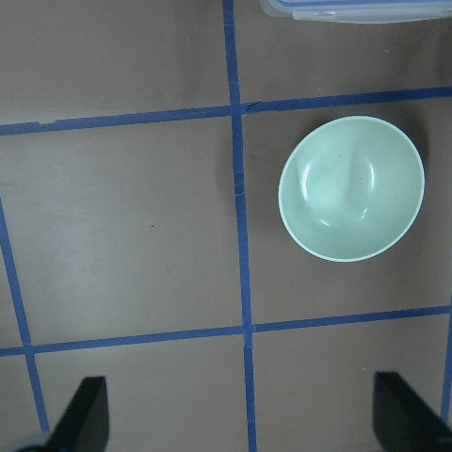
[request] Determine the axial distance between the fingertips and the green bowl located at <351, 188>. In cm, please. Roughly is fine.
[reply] About 30 cm.
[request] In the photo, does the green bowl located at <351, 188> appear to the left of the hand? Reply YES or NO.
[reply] NO.
